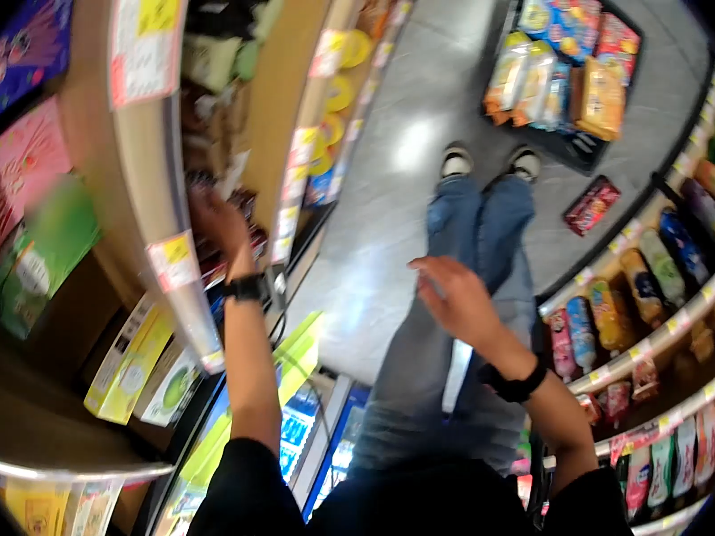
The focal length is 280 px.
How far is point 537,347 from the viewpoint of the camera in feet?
2.92

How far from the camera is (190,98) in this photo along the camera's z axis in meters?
0.28

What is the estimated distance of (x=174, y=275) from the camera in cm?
22.0

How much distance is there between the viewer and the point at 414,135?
0.75 meters

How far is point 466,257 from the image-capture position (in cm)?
65.5

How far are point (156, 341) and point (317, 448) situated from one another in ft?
6.22

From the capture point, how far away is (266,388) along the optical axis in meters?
0.32

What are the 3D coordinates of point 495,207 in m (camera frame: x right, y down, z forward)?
(0.385, -0.167, 0.690)

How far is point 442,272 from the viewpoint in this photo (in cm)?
32.2

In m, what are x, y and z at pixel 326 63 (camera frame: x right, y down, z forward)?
(-0.041, -0.276, 0.295)

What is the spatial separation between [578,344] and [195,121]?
1.17 metres

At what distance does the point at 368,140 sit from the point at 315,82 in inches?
19.63

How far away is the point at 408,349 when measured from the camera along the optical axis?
19.67 inches

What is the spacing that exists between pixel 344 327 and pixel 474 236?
1139 mm

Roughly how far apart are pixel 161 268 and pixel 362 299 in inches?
49.21

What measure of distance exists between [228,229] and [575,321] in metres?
1.07

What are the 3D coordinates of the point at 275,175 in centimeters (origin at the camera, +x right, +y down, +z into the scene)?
(-13.7, -15.4, 42.8)

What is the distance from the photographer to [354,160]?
84.6 centimetres
